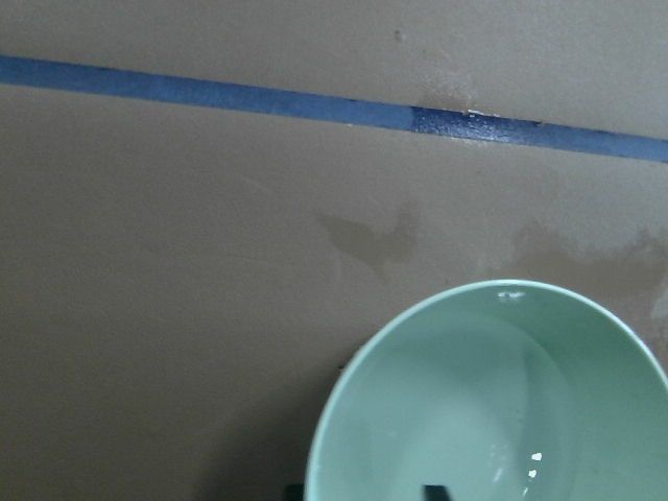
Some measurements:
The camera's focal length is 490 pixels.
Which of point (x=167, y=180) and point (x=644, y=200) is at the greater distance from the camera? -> point (x=644, y=200)
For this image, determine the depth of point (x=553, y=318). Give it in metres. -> 0.173m
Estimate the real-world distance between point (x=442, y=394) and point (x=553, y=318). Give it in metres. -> 0.048m
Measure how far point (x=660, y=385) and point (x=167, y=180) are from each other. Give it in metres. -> 0.183m
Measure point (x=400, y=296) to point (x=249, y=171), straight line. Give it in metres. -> 0.072m
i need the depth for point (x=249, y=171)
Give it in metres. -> 0.175m
